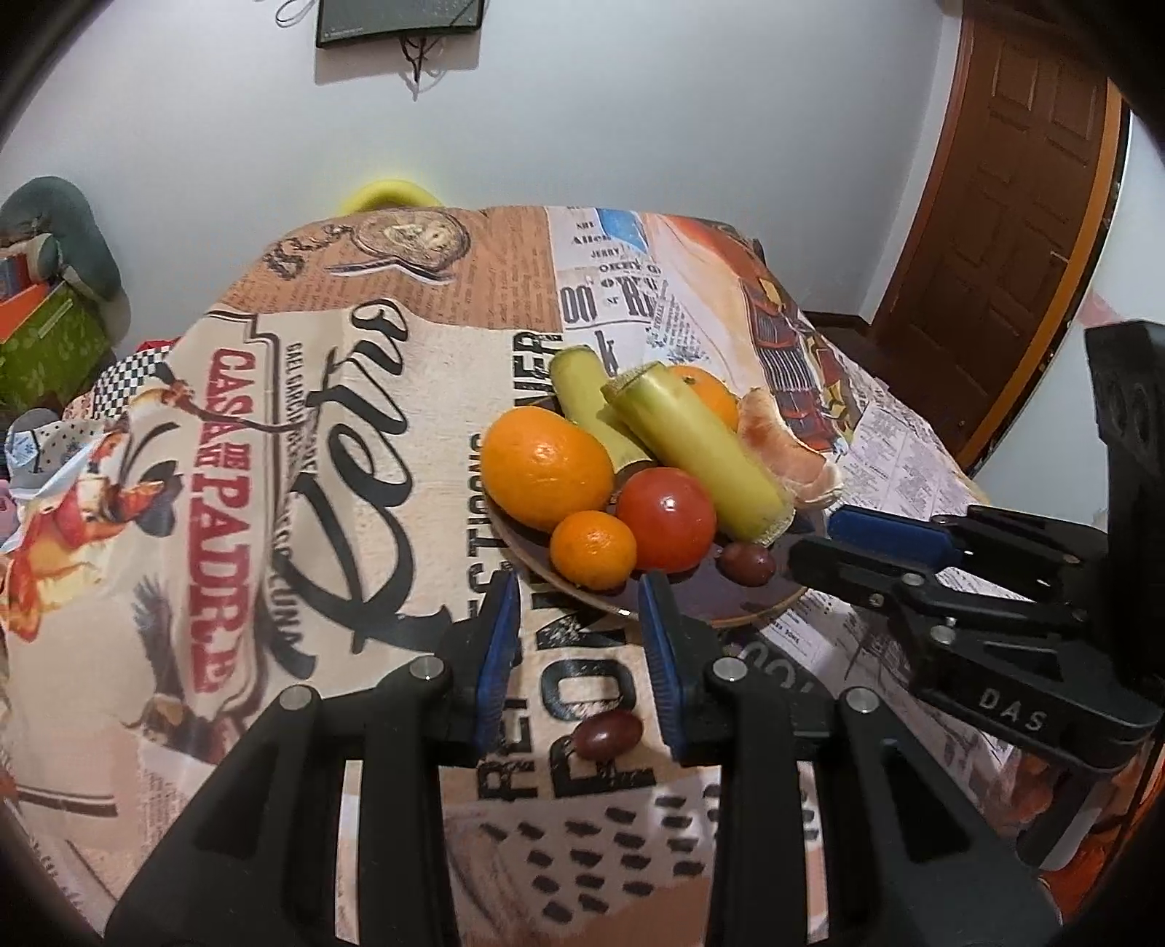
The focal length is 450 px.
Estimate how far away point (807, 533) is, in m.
0.23
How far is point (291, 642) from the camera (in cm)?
15.1
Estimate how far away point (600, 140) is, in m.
0.99
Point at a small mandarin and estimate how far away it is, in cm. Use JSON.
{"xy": [594, 551], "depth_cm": 16.3}
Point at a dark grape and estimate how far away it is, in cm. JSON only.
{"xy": [747, 563], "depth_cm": 19.5}
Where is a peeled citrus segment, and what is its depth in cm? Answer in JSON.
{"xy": [791, 456], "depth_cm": 23.1}
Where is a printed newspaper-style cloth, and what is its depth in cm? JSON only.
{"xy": [292, 474], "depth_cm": 20.5}
